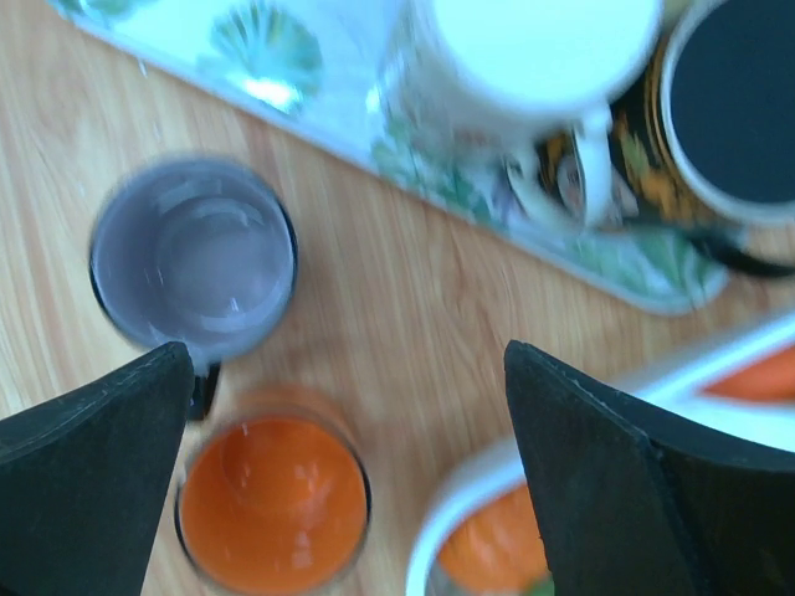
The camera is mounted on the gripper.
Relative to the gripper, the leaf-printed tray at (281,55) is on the left.
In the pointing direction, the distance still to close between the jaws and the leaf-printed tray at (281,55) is 222mm.
